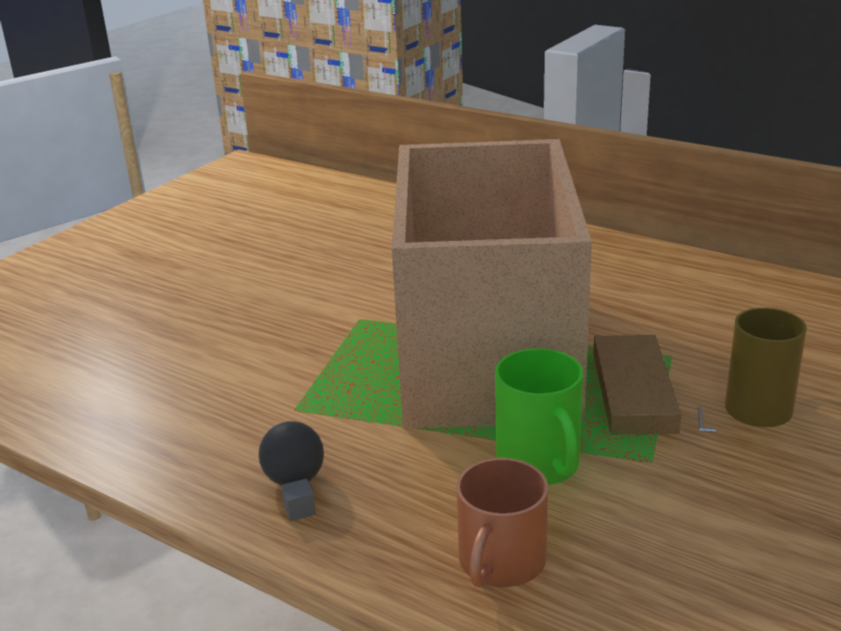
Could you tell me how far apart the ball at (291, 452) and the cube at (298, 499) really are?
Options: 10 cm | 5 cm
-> 5 cm
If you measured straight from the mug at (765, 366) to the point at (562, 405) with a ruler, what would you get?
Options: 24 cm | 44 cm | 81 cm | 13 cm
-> 24 cm
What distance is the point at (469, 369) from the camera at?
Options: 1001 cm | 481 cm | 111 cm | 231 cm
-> 111 cm
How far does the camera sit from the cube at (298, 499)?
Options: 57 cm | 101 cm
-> 101 cm
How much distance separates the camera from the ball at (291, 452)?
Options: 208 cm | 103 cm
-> 103 cm
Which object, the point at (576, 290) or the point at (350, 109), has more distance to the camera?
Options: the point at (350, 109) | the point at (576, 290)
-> the point at (350, 109)
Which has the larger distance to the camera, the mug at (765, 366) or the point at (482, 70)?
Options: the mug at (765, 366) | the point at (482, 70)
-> the point at (482, 70)
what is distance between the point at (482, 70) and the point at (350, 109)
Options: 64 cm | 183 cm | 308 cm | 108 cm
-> 308 cm
